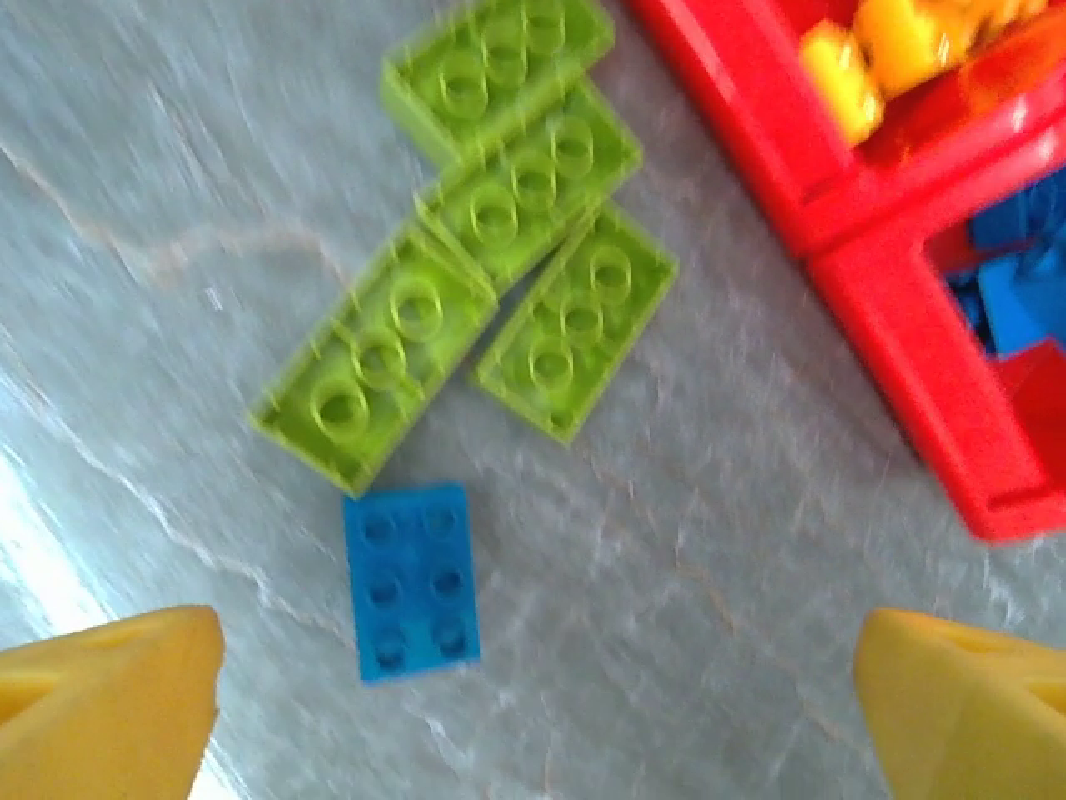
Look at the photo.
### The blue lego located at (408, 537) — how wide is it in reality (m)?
about 0.031 metres

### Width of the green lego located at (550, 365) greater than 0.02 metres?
yes

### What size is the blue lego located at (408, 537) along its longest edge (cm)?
about 4.7 centimetres

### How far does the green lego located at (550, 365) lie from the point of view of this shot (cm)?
about 18.4 centimetres

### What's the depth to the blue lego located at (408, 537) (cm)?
about 17.0 centimetres

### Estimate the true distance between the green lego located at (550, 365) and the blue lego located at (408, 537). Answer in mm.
about 60 millimetres

